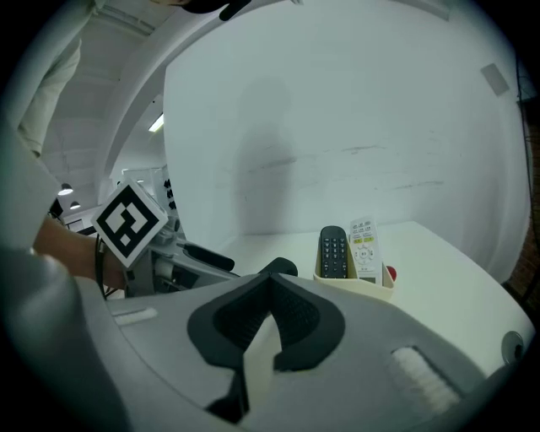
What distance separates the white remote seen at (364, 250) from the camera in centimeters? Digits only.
16.7
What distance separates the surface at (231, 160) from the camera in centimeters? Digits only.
50.5
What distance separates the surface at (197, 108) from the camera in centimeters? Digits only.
48.2
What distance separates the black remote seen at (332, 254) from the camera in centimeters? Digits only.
18.2
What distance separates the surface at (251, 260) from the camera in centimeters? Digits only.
37.7
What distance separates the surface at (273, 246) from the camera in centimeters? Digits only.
43.2
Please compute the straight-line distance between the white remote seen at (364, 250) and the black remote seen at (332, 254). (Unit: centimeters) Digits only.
5.2
